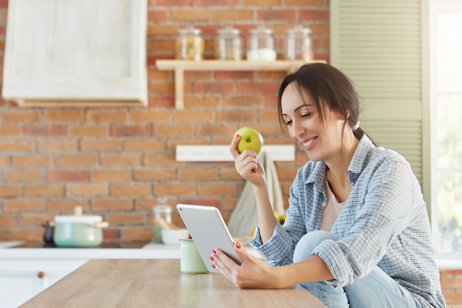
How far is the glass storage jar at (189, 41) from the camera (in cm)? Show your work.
Opposite edges: (190, 26), (190, 60)
True size ≈ 17.5 cm
Size in pixels = 60 - 26 = 34 px
Focal length ≈ 620 px
Depth = focal length × true size / size in pixels = 620 × 17.5 / 34 = 319.1 cm
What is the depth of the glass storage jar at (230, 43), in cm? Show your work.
Opposite edges: (228, 26), (228, 60)
True size ≈ 17.7 cm
Size in pixels = 60 - 26 = 34 px
Depth = focal length × true size / size in pixels = 620 × 17.7 / 34 = 322.8 cm
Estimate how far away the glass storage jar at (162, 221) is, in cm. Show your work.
Opposite edges: (162, 204), (161, 243)
True size ≈ 20.3 cm
Size in pixels = √((162 - 161)² + (243 - 204)²) = 39 px
Depth = focal length × true size / size in pixels = 620 × 20.3 / 39 = 322.7 cm
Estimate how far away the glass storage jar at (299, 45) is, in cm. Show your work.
Opposite edges: (299, 25), (299, 60)
True size ≈ 18.7 cm
Size in pixels = 60 - 25 = 35 px
Depth = focal length × true size / size in pixels = 620 × 18.7 / 35 = 331.3 cm
